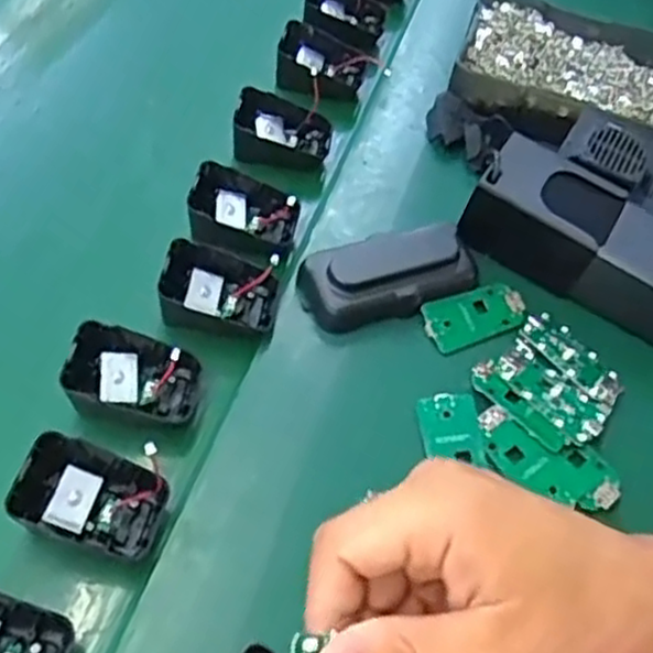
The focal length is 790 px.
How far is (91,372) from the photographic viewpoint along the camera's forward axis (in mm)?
425

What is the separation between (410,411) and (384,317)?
0.060 metres

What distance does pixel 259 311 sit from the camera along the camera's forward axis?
47.4 centimetres

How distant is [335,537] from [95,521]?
0.190 metres

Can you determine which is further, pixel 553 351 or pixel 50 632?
pixel 553 351

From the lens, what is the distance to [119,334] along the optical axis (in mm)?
434

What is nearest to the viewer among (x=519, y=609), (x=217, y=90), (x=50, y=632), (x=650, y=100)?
(x=519, y=609)

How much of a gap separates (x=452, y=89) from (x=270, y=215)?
168mm

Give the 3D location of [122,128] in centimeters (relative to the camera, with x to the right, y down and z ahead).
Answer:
(-16.4, -16.0, 62.1)

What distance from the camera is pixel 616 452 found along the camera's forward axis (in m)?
0.450

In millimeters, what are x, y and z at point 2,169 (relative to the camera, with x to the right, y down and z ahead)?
(-232, -113, 556)

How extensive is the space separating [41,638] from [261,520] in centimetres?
11.1

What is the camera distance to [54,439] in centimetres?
39.6

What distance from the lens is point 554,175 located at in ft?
1.601

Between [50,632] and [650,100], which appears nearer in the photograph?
[50,632]

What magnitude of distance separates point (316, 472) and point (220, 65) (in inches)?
15.00

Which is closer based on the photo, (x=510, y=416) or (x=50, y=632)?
(x=50, y=632)

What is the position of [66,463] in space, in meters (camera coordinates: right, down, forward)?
(-0.126, 0.065, 0.398)

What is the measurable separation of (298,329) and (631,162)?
0.238 meters

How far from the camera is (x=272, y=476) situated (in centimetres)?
42.8

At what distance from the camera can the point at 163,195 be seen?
0.617 m

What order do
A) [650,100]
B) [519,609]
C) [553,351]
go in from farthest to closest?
[650,100] > [553,351] > [519,609]

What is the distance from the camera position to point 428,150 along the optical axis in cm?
56.0
